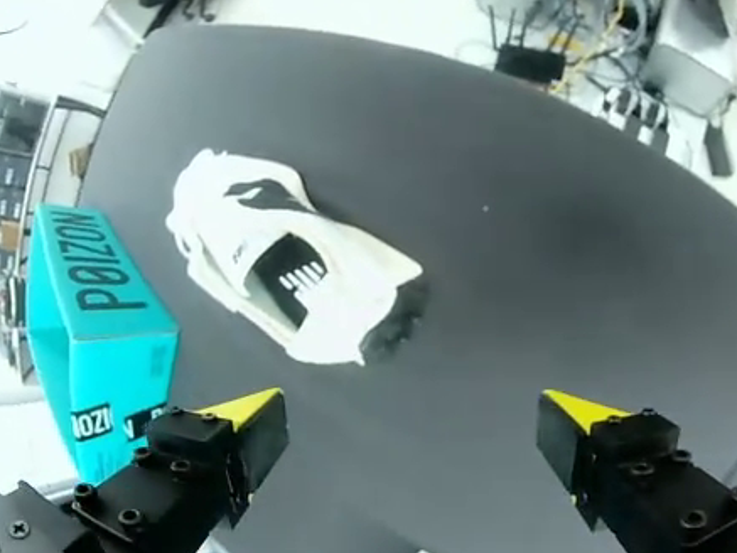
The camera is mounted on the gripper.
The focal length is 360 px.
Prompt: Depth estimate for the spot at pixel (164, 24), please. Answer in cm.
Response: approx. 192.8 cm

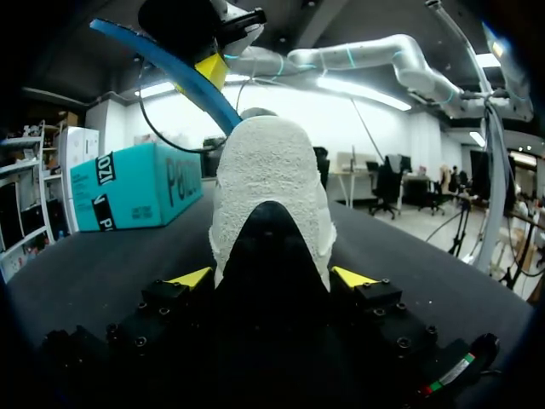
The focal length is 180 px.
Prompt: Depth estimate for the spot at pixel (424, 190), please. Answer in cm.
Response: approx. 303.2 cm

